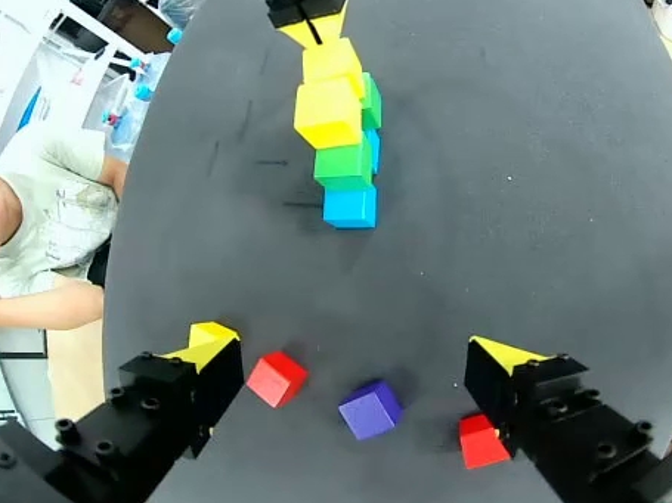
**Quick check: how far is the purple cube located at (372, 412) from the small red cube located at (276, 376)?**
The distance is about 0.073 m.

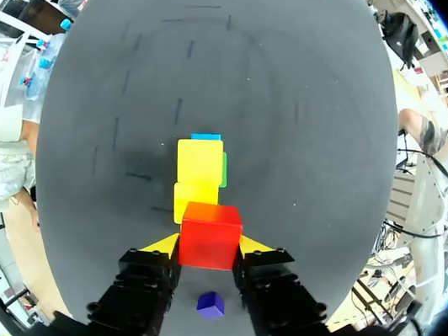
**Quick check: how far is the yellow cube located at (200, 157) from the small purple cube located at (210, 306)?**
The distance is about 0.218 m.

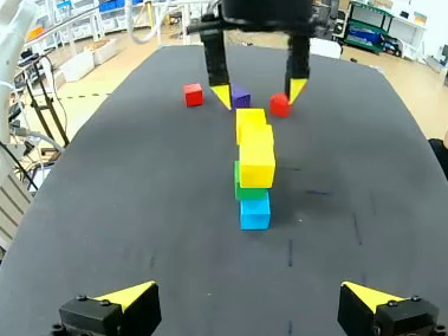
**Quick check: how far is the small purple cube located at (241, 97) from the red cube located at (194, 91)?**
The distance is about 0.087 m.

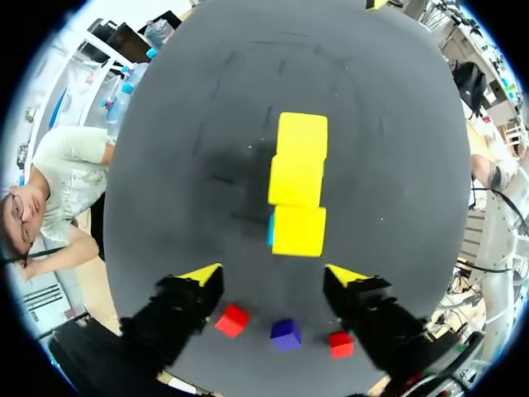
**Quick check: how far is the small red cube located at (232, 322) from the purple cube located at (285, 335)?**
The distance is about 0.066 m.

